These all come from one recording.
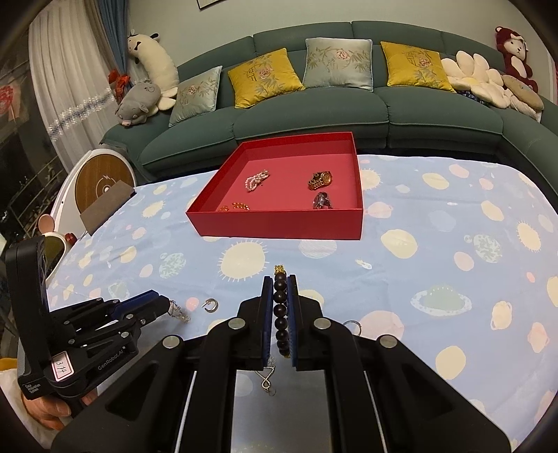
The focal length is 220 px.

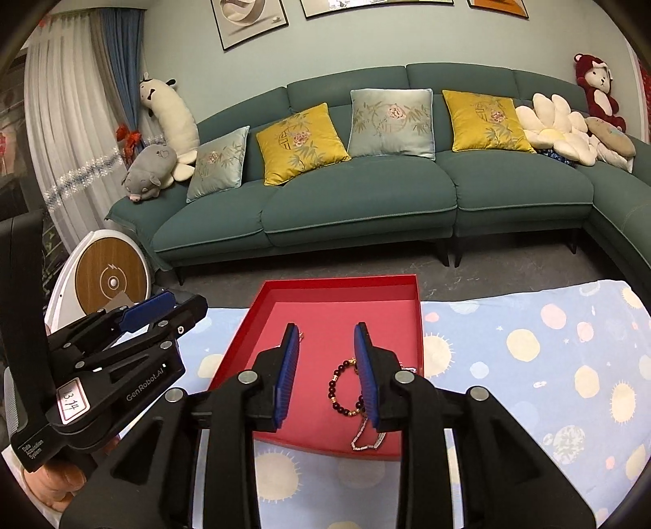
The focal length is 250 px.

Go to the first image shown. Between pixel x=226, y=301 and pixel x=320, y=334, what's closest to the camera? pixel x=320, y=334
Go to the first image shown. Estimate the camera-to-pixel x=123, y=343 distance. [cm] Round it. 10
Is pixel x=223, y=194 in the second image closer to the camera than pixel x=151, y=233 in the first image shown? nope
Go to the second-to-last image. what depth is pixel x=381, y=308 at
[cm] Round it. 18
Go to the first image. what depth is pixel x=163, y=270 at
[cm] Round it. 29
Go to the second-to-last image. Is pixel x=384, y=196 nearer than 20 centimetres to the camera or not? nope
